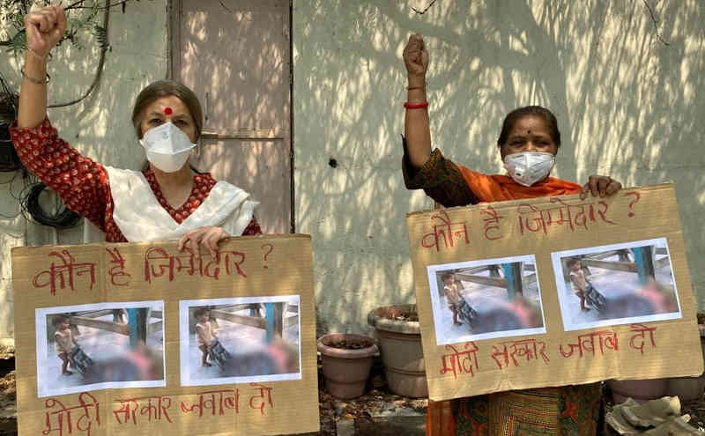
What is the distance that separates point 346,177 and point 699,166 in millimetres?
2841

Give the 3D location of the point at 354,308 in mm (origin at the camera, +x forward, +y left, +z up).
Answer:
(4016, -17, -707)

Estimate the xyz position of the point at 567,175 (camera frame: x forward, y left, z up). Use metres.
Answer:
(4.12, -1.73, 0.34)

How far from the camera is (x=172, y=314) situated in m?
1.44

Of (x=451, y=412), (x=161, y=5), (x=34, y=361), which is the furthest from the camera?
(x=161, y=5)

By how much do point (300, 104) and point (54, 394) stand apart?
2849 mm

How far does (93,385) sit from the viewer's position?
1.40 m

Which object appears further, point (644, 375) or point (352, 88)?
point (352, 88)

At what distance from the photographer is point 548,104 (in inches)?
160

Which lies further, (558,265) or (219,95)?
(219,95)

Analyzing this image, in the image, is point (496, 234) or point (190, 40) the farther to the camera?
point (190, 40)

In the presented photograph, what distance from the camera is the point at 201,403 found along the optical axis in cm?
144

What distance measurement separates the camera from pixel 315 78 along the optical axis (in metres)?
3.87

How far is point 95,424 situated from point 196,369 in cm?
30

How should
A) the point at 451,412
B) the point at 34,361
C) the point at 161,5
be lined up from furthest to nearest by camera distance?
the point at 161,5
the point at 451,412
the point at 34,361

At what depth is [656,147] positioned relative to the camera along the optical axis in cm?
412

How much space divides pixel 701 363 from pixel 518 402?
0.55m

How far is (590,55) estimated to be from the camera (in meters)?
4.04

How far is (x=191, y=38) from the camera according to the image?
12.7 feet

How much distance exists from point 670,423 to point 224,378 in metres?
2.48

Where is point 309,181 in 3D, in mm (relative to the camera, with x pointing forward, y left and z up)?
(3924, 326, 282)

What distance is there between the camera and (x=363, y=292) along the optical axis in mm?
4016

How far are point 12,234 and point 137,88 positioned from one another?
4.69ft
